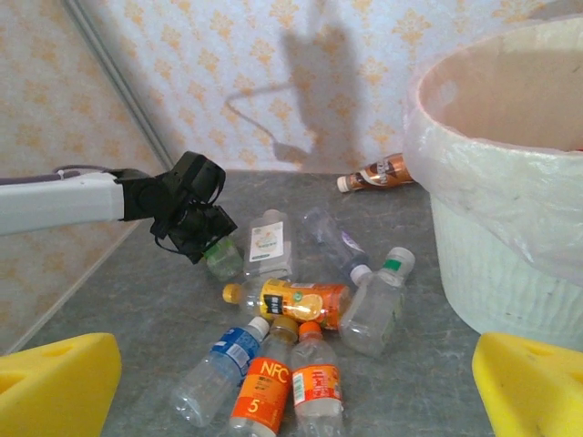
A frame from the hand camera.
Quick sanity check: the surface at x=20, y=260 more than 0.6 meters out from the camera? yes
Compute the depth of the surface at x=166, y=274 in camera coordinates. 0.722 meters or so.
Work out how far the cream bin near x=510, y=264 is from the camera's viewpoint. It's roughly 0.328 meters from the lens.
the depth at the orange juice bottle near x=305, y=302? Estimated at 0.502 meters.
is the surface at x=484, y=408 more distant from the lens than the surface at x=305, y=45 no
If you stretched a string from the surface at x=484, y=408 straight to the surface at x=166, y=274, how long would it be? 0.583 meters or so.
